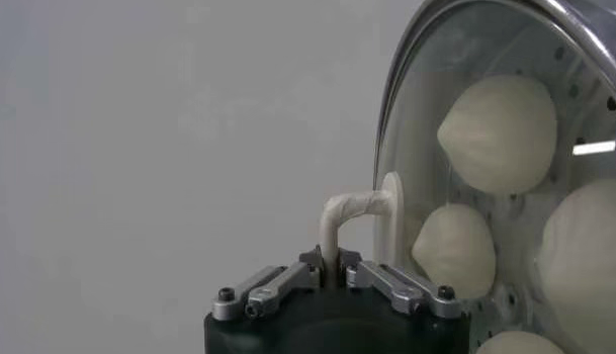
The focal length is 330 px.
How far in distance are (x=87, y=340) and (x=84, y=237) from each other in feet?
0.467

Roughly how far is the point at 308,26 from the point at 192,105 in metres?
0.217

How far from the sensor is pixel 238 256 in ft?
1.581

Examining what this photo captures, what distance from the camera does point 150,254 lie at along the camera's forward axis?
1.562ft

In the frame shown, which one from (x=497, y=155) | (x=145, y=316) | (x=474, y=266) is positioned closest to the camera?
(x=497, y=155)

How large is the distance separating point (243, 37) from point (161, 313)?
0.425 metres

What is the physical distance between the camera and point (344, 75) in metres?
0.514

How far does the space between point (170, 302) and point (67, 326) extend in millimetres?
143

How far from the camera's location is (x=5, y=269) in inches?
18.22

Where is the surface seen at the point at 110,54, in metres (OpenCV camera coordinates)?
(-0.302, -0.188, 0.507)

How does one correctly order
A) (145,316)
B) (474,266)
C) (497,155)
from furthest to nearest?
(145,316), (474,266), (497,155)

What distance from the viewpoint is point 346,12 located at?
0.526 meters

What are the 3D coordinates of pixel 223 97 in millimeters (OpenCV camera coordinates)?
(-129, -120, 506)

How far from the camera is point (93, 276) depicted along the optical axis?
0.468 meters

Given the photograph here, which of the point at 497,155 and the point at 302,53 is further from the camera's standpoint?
the point at 302,53

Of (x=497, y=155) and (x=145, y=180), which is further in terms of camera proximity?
(x=145, y=180)

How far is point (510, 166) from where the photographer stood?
0.211 meters

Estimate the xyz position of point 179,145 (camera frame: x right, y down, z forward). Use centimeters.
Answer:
(-19.1, -4.7, 49.6)

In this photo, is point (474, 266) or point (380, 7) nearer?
point (474, 266)

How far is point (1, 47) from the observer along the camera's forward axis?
49.8 centimetres

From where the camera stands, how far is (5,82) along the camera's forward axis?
1.615 feet

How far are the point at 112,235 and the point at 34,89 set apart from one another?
0.820ft

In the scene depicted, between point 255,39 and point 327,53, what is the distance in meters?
0.114
